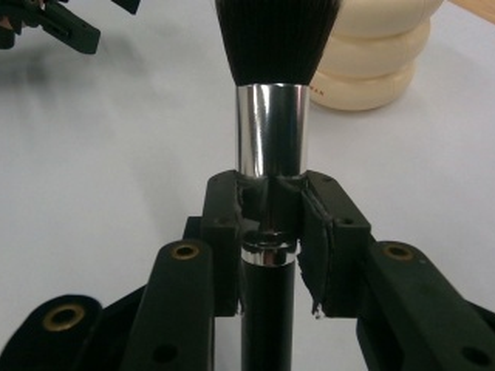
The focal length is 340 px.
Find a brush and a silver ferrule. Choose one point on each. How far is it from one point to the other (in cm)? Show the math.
Brush: at (276, 30), depth ≈ 8.0 cm
Silver ferrule: at (273, 104), depth ≈ 8.9 cm
Difference across the image ≈ 1.6 cm
Depth difference = 8.9 - 8.0 = 0.9 cm
Straight-line distance = sqrt(difference across the image^2 + depth difference^2) = sqrt(1.6^2 + 0.9^2) = 1.8 cm
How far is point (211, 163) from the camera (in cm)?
25.9
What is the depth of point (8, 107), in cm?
31.5
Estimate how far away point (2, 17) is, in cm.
23.3
